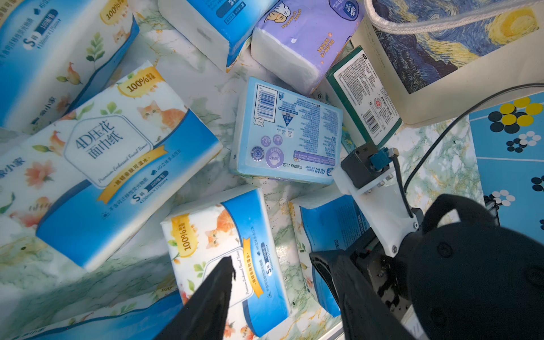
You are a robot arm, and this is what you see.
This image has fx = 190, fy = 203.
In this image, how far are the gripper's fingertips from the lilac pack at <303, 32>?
That's about 23.9 cm.

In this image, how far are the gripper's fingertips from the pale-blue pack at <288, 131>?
That's about 15.4 cm.

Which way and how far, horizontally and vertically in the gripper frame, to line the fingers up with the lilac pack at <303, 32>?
You'd move 2.7 cm right and 11.3 cm up.

